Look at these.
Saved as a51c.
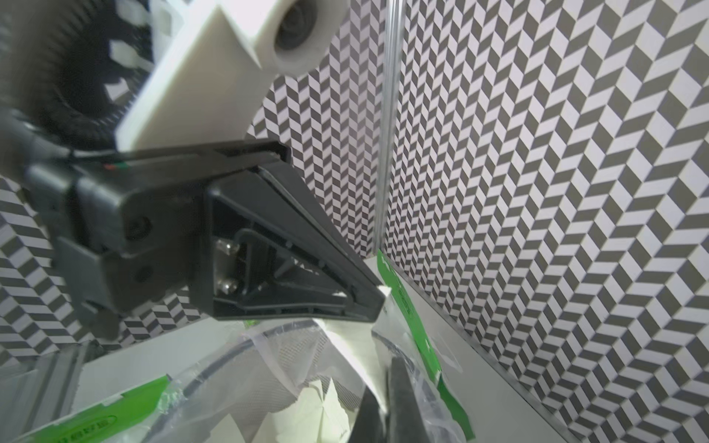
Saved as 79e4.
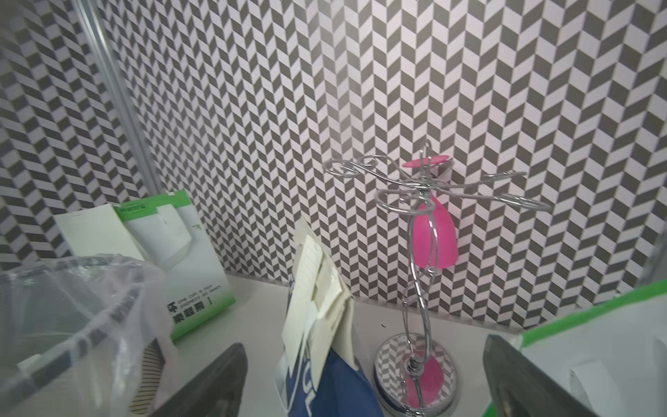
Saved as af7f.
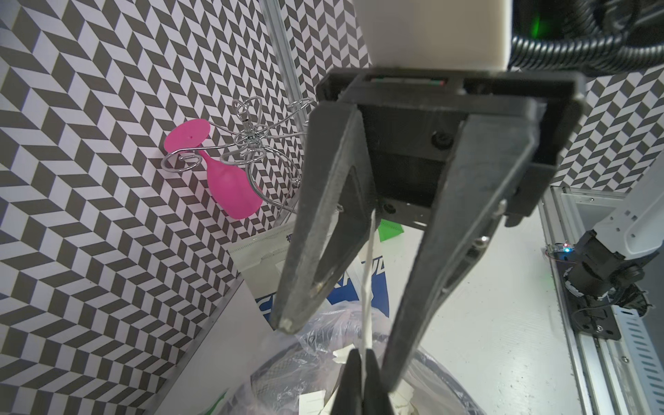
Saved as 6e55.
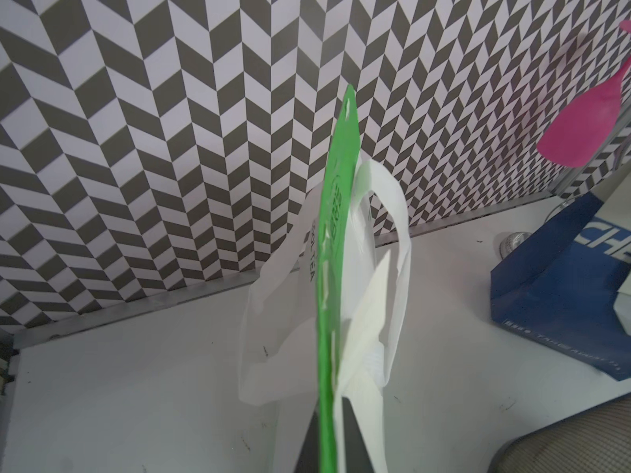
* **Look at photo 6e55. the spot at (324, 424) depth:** 7 cm.
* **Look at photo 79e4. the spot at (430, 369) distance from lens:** 42 cm.
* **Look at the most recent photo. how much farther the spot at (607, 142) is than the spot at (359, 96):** 35 cm.
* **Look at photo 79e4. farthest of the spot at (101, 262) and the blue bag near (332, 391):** The spot at (101, 262).
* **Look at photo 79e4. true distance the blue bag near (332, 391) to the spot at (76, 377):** 18 cm.
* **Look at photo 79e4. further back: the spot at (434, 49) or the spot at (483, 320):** The spot at (483, 320).
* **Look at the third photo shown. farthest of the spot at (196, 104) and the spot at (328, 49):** The spot at (328, 49).
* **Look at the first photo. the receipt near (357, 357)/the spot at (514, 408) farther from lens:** The spot at (514, 408).
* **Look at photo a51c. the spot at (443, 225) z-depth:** 58 cm.
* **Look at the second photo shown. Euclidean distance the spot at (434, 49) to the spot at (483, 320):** 49 cm.
